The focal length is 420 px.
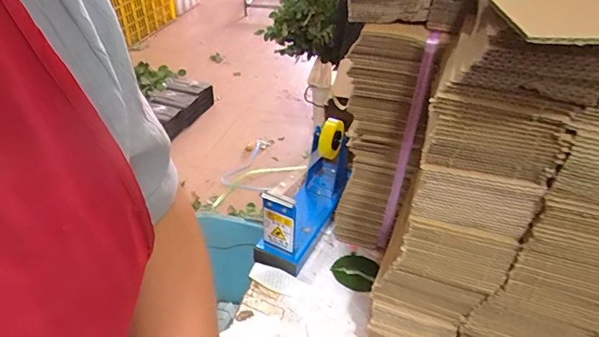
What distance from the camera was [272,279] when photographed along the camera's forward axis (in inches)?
20.31

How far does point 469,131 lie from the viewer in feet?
0.863

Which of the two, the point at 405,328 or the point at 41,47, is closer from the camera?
the point at 41,47

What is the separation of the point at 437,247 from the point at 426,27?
19.3 cm

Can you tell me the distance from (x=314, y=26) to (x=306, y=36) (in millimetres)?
95

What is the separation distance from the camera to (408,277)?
0.359 metres

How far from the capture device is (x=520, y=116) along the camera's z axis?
25.0 cm

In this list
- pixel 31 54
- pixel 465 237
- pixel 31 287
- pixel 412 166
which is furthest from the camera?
pixel 412 166

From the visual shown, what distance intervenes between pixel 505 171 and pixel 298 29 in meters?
2.278

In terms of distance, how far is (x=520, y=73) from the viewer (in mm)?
232

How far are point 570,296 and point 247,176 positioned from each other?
6.562 feet

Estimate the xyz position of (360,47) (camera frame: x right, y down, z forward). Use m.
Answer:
(0.060, -0.120, 0.416)

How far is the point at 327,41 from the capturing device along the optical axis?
223.7cm

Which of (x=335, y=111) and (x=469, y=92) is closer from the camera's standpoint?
(x=469, y=92)

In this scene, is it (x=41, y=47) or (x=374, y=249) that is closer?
(x=41, y=47)

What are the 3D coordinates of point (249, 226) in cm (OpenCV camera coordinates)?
(-15.2, 17.6, 127.7)

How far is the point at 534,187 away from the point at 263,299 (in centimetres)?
33.5

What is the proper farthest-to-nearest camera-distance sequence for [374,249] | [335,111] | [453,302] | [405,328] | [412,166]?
[335,111], [374,249], [412,166], [405,328], [453,302]

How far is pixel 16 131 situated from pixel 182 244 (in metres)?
0.176

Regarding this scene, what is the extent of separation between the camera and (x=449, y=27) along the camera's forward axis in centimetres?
37.1

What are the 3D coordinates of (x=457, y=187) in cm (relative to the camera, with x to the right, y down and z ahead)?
(11.1, 1.3, 29.4)

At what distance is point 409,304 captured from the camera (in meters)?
0.381

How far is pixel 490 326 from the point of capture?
0.356 meters
